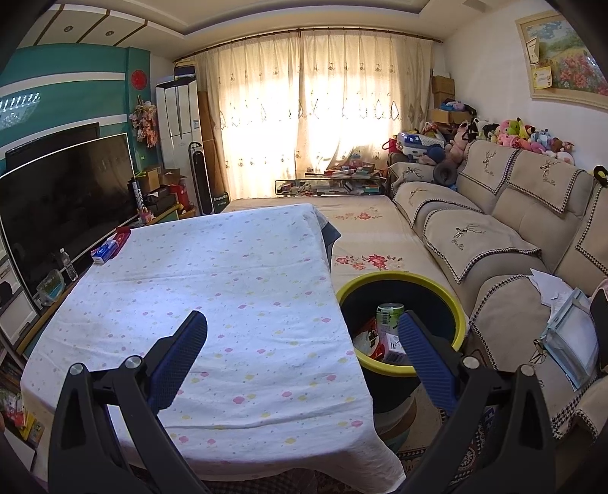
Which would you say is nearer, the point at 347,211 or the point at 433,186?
the point at 433,186

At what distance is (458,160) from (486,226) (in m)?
1.206

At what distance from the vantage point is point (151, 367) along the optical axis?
0.062 meters

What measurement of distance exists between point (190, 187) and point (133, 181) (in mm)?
767

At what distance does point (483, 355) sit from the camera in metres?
0.655

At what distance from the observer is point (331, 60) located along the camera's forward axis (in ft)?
6.876

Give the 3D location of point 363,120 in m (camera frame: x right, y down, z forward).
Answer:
(0.738, -1.542, 2.447)

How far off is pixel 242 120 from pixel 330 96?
1.125 m

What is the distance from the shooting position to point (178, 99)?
2.003 m

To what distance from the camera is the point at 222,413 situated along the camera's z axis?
18.0 cm

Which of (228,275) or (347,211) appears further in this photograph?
(347,211)

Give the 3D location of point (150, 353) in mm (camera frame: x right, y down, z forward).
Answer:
(-58, 40, 69)

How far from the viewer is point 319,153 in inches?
107.65

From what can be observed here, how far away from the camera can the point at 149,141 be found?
6.493ft

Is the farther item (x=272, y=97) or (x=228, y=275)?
(x=272, y=97)

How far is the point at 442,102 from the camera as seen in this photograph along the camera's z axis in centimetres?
199.8

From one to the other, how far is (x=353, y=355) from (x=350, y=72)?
2969mm
